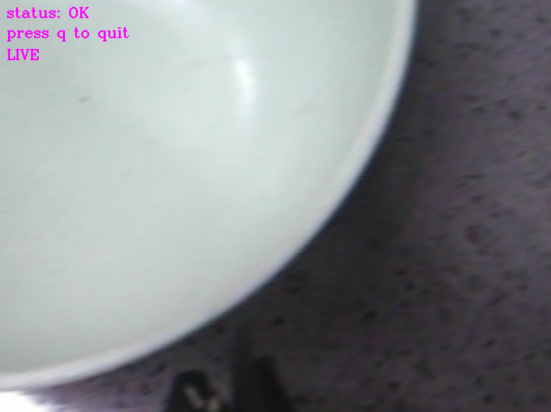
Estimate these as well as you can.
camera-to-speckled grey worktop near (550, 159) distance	182 mm
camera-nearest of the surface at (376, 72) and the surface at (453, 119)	the surface at (376, 72)
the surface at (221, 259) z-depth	157 mm
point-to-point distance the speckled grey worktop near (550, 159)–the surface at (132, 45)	95 mm
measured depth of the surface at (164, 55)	184 mm
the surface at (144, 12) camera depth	186 mm
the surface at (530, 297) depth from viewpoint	173 mm
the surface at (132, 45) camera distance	185 mm
